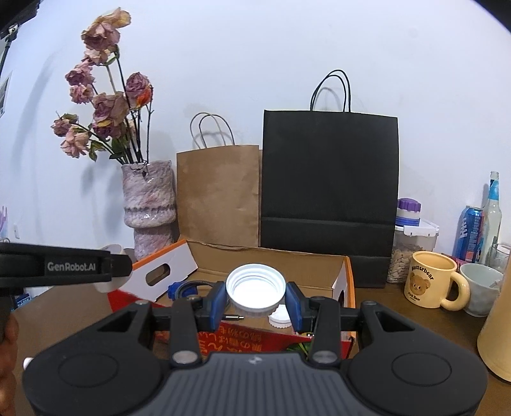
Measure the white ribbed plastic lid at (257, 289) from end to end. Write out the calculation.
Physical size ≈ 3.8 cm
Opposite edges: (229, 274), (280, 302)
Size in the image = √((280 - 229)² + (302 - 274)²) = 58 px
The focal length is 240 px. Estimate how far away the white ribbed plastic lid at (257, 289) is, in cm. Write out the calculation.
Depth = focal length · physical size / size in the image = 240 · 3.8 / 58 = 15.7 cm
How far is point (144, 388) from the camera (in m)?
0.04
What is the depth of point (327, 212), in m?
0.42
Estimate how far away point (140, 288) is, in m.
0.35
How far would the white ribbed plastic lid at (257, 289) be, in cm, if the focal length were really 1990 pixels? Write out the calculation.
Depth = focal length · physical size / size in the image = 1990 · 3.8 / 58 = 130.4 cm
